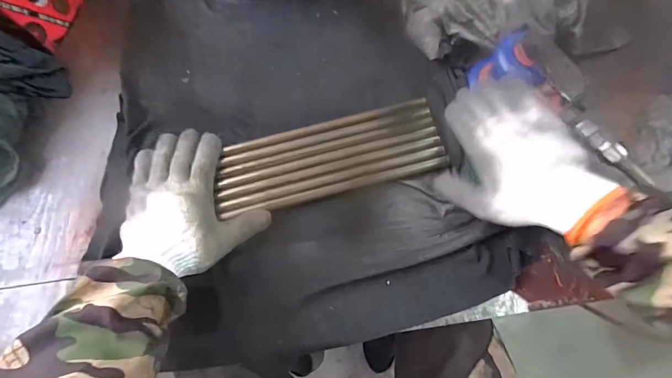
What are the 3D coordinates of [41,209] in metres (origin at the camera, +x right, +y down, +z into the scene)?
(-0.358, 0.024, 0.406)

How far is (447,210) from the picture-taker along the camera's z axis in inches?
15.52

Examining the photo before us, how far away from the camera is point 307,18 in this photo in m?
0.50

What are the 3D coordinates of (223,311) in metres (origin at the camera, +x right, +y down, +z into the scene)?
(-0.120, 0.132, 0.359)

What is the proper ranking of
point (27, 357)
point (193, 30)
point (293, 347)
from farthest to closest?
point (193, 30)
point (293, 347)
point (27, 357)

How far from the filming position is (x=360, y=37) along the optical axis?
0.48 metres

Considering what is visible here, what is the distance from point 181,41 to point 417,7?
34.1 cm

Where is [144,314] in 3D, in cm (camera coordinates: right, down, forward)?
(-15.9, 10.4, 27.7)

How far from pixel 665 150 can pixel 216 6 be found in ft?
2.09

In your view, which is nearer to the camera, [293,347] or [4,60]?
[293,347]

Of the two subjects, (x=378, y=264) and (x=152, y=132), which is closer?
(x=378, y=264)

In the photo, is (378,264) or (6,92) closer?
(378,264)

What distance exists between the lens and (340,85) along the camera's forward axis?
18.14 inches

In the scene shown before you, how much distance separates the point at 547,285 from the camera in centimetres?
36.0

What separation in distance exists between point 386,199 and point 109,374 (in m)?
0.29

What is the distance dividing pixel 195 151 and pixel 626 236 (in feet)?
1.40

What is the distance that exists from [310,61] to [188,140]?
0.648 feet

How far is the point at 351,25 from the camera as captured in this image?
0.48m

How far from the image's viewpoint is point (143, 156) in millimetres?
417

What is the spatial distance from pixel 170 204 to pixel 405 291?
26.6 centimetres

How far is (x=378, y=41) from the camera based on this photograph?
0.47 m

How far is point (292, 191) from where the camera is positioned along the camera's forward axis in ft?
1.31

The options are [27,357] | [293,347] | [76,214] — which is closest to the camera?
[27,357]
